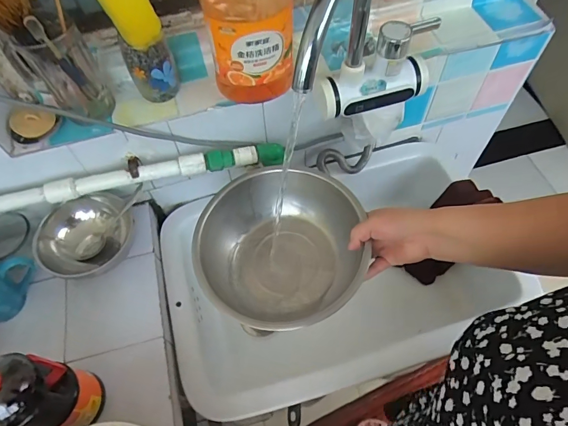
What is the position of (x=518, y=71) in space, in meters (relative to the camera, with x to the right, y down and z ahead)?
(0.440, -0.267, 0.743)

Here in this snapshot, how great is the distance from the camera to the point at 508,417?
23.9cm

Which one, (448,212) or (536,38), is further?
(536,38)

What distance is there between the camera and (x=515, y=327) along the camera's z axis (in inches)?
11.28

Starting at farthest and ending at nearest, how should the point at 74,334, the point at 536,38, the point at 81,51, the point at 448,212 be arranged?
1. the point at 536,38
2. the point at 74,334
3. the point at 81,51
4. the point at 448,212

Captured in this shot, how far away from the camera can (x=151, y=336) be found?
61.2 centimetres

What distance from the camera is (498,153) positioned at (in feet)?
5.992

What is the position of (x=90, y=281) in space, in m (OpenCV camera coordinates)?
(-0.306, 0.108, 0.617)

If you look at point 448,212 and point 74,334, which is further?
point 74,334

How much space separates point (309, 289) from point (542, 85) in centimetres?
141.2

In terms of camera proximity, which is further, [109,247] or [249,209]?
[109,247]

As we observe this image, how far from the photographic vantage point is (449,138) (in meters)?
0.853

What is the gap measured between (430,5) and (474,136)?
311mm

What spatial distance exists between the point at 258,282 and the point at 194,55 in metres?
0.384

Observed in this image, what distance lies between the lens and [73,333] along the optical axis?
60.0 cm

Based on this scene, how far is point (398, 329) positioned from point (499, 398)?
0.561 meters

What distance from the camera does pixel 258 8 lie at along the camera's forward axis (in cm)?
47.4

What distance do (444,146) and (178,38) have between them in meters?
0.589

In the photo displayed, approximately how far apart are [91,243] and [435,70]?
662 mm

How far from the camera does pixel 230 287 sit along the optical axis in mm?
545

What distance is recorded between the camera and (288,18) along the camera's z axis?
1.736 feet

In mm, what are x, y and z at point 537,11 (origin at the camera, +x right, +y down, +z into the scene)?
(484, -386, 755)

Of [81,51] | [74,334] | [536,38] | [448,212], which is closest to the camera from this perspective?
[448,212]
